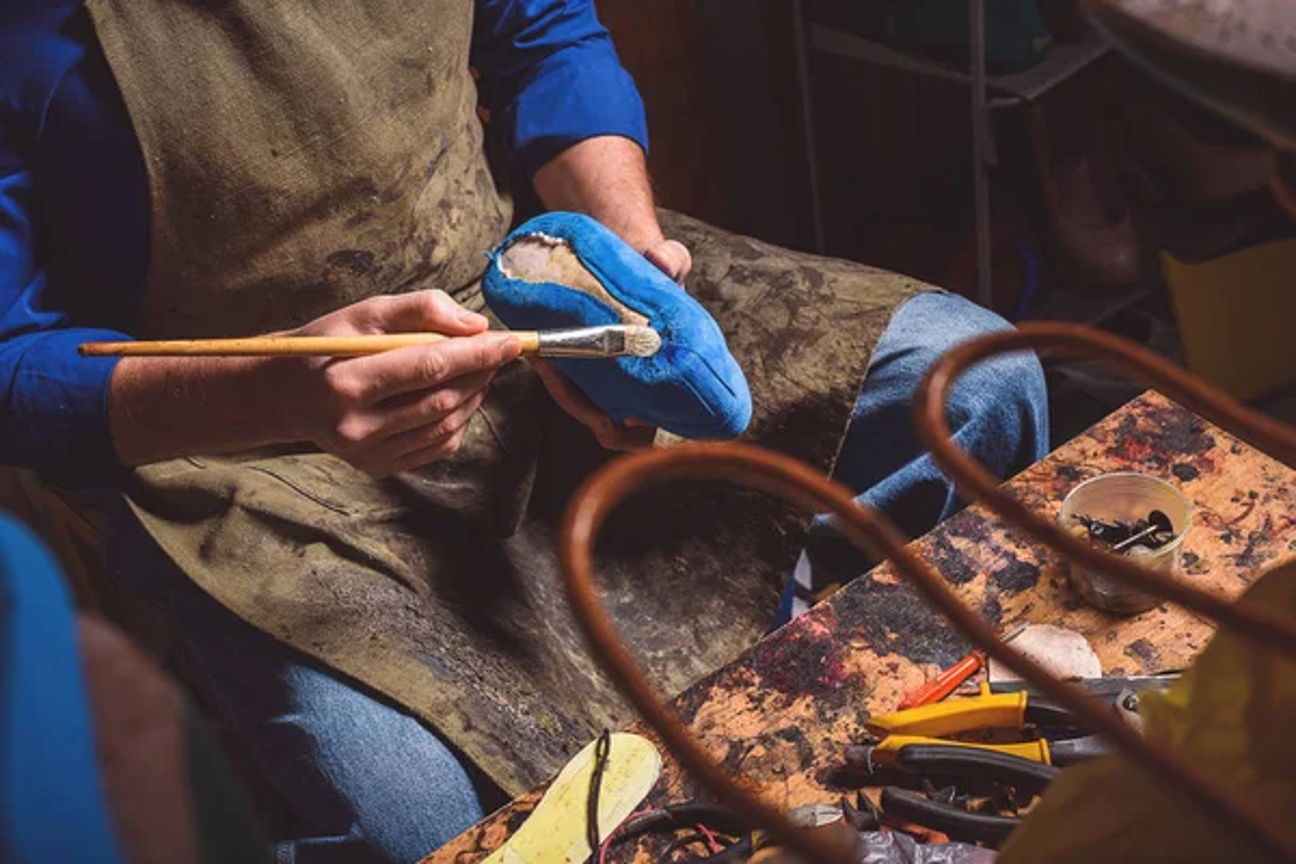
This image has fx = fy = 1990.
Camera-to-paint brush range?
Approx. 39.0 inches.
I'd like the real length of the paint brush, please.
Approx. 11.5 inches.
teleop here, will the blue slipper fit between the pads at 6 inches open? Return a boolean.
True
